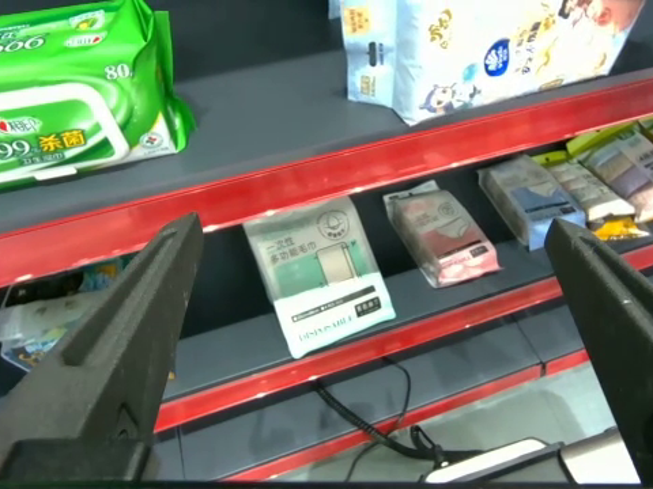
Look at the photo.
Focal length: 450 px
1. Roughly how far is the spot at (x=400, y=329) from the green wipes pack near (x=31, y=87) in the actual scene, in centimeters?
Estimated: 59.0 centimeters.
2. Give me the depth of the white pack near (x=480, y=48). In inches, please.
It's roughly 13.9 inches from the lens.
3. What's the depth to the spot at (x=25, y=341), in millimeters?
About 535 millimeters from the camera.
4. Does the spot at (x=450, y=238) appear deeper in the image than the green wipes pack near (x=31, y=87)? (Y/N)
Y.
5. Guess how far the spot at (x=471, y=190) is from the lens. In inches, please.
Estimated at 35.6 inches.
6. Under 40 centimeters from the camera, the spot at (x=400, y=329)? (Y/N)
N.
